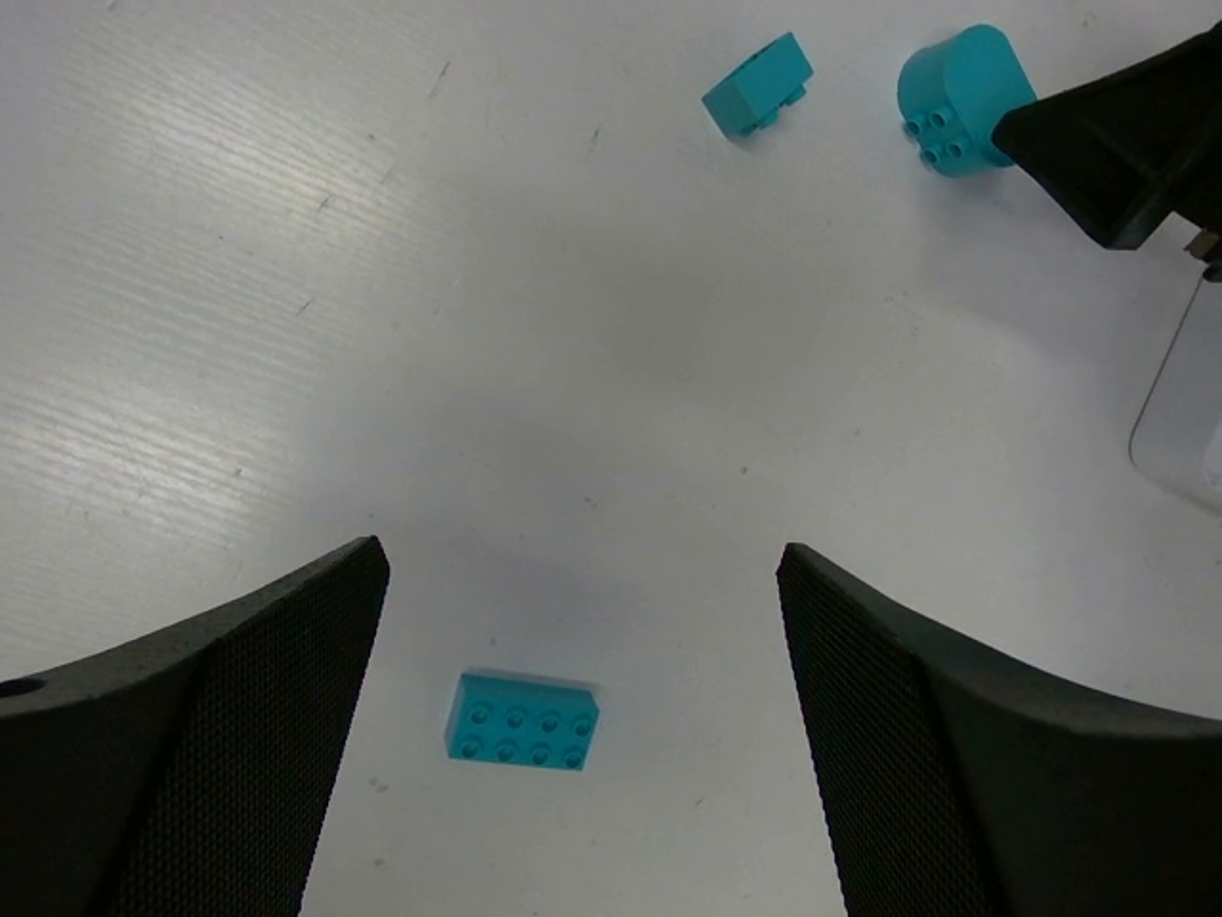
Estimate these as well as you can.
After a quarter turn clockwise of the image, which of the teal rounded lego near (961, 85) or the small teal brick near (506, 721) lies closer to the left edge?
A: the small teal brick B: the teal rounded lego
A
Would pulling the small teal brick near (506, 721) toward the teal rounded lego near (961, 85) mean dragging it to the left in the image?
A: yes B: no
B
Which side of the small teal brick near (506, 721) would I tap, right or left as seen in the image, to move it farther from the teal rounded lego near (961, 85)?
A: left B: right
B
